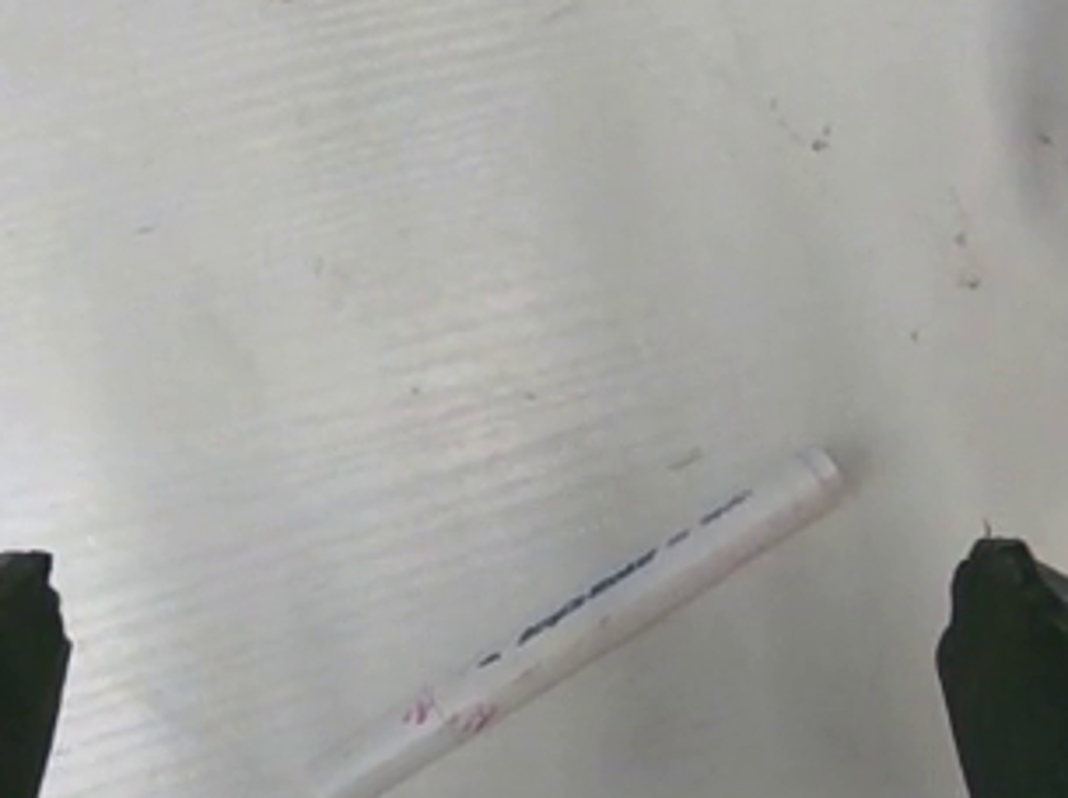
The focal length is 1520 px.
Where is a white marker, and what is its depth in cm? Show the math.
Location: (765, 516)
Endpoints: (319, 793), (839, 469)
Span in pixels = sqrt((839 - 319)^2 + (793 - 469)^2) = 613 px
Physical span: about 12.3 cm
Distance = focal length * physical span / span in pixels = 1520 * 12.3 / 613 = 30.5 cm
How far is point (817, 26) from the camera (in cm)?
32.1
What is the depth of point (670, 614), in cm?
31.0
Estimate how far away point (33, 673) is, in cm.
14.0
